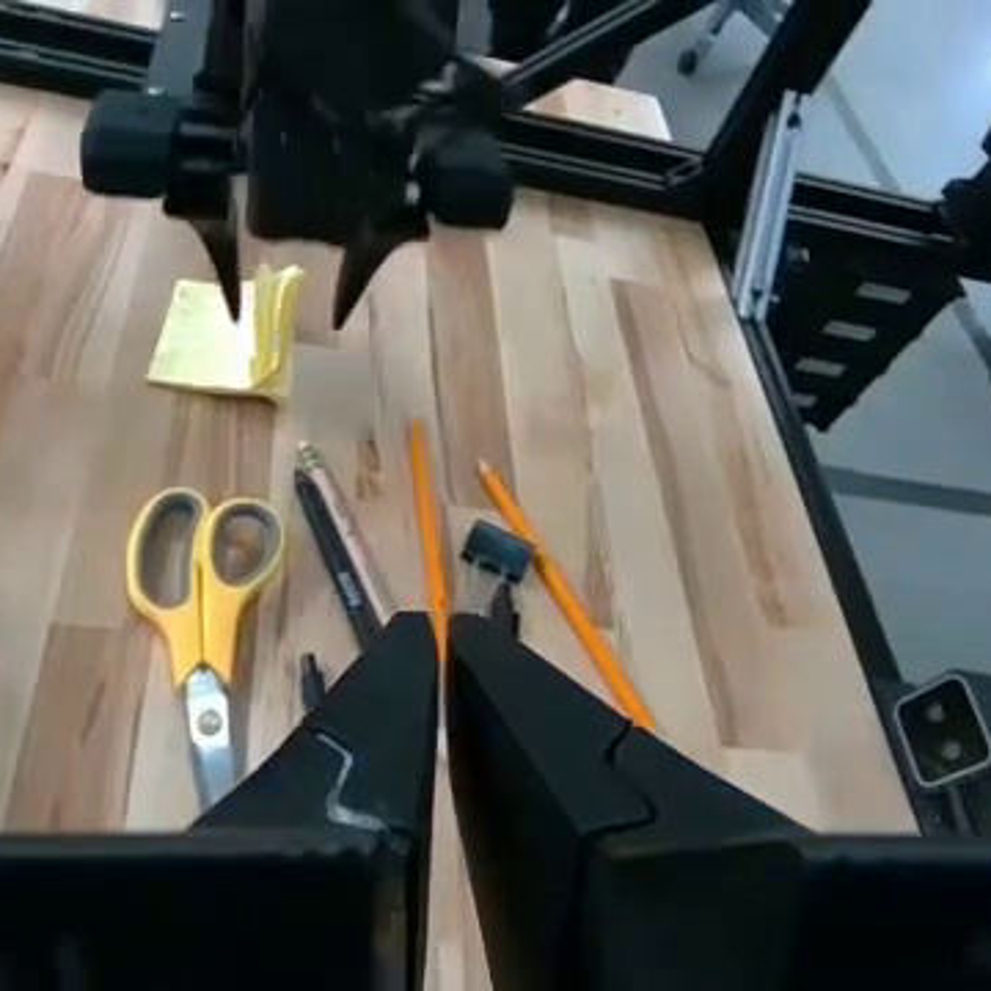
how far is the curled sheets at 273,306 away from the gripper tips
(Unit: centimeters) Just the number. 42.0
